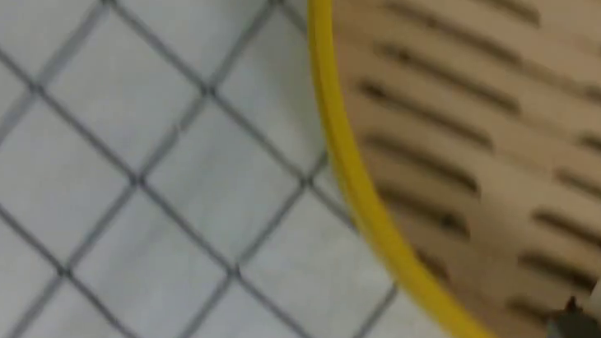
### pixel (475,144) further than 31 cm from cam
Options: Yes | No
No

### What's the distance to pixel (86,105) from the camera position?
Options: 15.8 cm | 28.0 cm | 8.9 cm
28.0 cm

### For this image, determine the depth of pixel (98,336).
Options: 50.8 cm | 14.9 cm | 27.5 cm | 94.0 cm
27.5 cm

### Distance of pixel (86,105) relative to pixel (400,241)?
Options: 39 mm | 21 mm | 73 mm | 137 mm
137 mm

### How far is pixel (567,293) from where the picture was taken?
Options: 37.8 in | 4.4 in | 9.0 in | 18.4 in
9.0 in

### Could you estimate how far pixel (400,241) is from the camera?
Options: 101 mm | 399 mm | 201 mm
201 mm

